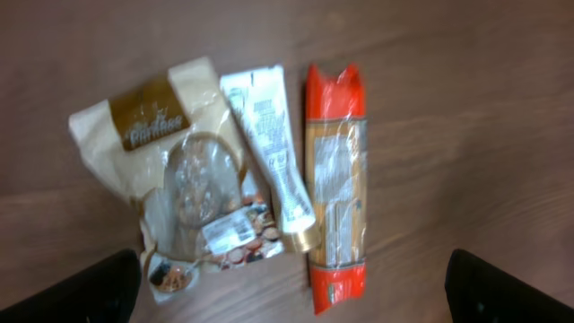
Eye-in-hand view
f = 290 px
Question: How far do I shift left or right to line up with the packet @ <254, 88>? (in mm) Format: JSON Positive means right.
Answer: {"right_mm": -38}

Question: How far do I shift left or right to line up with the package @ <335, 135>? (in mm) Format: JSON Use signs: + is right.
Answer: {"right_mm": 56}

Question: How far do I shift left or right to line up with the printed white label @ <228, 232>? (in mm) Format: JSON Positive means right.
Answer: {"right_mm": -67}

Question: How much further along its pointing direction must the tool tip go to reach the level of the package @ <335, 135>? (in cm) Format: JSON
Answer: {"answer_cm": 25}

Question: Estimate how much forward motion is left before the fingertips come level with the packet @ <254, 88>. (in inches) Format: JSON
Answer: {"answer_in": 10}

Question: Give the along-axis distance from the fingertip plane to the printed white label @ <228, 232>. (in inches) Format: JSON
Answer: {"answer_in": 7}

